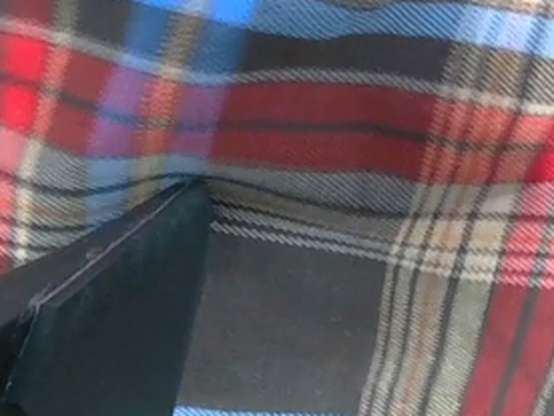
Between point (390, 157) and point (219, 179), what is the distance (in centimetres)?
3.3

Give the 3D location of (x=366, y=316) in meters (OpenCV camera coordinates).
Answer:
(0.019, 0.022, 0.168)

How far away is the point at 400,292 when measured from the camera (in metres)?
0.165

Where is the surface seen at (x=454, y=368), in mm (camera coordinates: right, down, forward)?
(40, 36, 176)

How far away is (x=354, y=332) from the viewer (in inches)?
6.67

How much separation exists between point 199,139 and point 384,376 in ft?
0.221

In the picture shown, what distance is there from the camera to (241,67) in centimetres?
14.3

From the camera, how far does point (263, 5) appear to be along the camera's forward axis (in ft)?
0.451

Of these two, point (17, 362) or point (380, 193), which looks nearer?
point (17, 362)

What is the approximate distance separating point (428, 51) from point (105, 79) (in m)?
0.058

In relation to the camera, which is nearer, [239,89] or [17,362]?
[17,362]

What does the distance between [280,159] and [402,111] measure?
25 mm

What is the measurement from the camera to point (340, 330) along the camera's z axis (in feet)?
0.554

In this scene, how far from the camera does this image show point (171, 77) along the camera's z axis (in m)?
0.144

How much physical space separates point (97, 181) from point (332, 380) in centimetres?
6.5

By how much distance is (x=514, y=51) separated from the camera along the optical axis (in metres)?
0.140

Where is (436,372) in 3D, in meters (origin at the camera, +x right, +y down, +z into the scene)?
(0.036, 0.036, 0.176)

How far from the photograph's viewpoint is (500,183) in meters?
0.154

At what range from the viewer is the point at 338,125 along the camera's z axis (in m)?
0.147

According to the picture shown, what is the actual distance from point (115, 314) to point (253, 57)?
0.053 m
